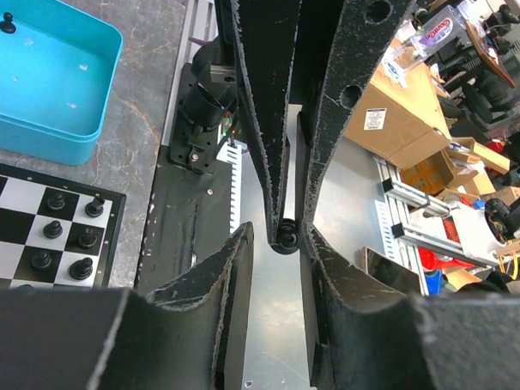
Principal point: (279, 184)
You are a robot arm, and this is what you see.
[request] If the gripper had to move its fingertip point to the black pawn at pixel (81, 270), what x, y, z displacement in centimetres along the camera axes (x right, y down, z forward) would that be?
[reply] (-18.7, 6.2, 16.9)
